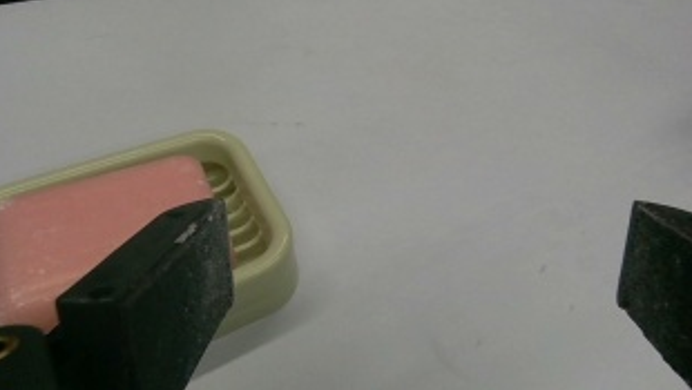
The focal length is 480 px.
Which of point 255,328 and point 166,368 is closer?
point 166,368

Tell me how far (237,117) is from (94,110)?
0.252 feet

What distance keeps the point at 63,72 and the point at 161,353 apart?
276mm

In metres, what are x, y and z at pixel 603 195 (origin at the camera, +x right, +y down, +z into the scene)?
(0.146, 0.000, 0.263)

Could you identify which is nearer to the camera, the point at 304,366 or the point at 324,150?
the point at 304,366

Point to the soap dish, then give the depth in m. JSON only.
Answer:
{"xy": [253, 206], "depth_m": 0.209}

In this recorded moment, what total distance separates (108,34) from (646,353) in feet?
1.153

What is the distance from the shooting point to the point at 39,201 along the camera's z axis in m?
0.182

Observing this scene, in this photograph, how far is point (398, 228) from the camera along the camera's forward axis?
0.239 metres

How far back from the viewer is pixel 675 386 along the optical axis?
197mm

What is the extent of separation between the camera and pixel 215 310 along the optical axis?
3.39 inches

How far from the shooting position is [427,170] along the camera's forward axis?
10.41 inches

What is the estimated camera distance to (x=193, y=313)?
0.259 feet

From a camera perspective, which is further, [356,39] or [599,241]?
[356,39]

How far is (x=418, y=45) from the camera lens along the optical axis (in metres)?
0.337

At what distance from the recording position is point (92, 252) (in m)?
0.171

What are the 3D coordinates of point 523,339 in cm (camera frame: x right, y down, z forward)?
(7.8, 6.4, 20.6)

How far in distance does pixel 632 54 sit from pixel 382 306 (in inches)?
11.56
